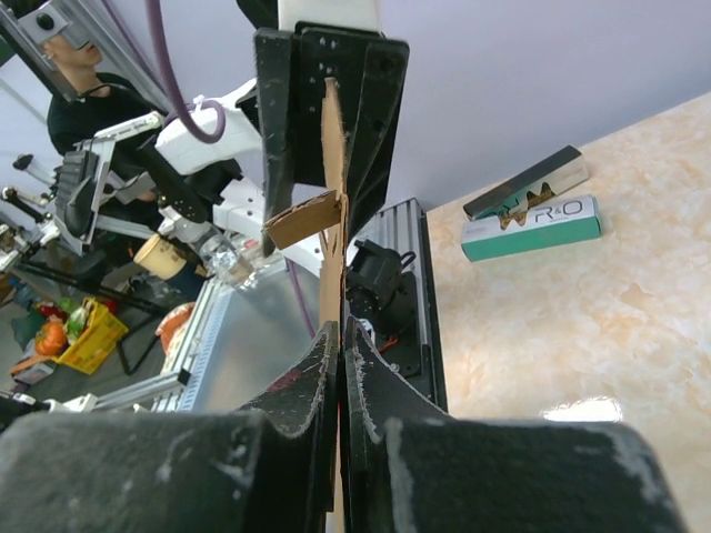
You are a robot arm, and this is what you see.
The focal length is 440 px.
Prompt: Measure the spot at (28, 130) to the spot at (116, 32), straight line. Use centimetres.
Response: 330

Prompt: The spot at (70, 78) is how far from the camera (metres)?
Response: 0.75

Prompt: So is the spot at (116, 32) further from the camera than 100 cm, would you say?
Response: no

